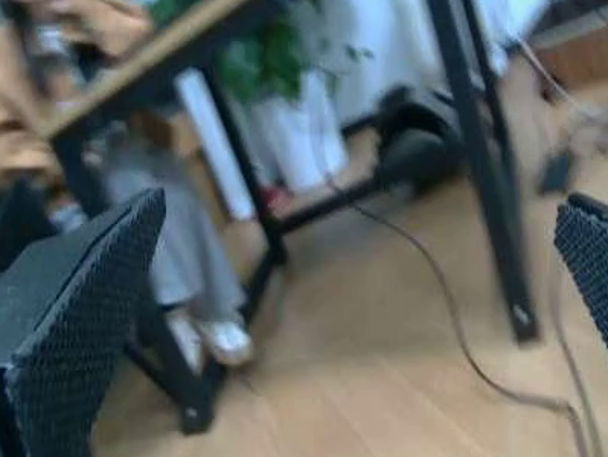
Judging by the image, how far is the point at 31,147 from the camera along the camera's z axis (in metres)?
1.390

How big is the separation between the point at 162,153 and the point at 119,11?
0.358 m

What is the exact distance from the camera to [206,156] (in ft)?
8.441

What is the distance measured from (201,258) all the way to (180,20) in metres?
0.522

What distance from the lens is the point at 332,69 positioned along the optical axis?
7.607 feet

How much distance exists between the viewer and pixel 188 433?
1395mm

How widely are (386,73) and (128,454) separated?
183.6 cm

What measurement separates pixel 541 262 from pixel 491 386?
31.9 cm

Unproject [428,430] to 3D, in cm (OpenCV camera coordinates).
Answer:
(24.7, 29.7, 97.5)

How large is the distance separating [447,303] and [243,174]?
3.047ft

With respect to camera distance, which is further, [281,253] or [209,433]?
[281,253]

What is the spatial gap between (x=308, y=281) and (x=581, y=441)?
3.376 ft

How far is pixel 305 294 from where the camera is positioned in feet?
5.429

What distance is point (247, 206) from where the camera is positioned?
8.548 feet

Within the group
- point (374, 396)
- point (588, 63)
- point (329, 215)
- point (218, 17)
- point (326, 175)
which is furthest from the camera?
point (326, 175)

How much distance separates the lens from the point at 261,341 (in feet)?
5.169

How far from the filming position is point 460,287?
1.253m

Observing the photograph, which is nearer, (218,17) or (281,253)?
(218,17)

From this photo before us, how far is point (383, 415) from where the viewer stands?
3.516 feet

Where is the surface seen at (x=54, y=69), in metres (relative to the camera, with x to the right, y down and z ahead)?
(-0.708, -0.340, 1.413)

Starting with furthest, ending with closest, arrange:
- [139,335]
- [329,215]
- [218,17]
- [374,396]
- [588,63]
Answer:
[329,215] → [588,63] → [139,335] → [374,396] → [218,17]

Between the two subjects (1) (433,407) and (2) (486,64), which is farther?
(2) (486,64)

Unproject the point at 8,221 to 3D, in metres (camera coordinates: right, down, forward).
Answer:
(-0.686, -0.013, 1.170)
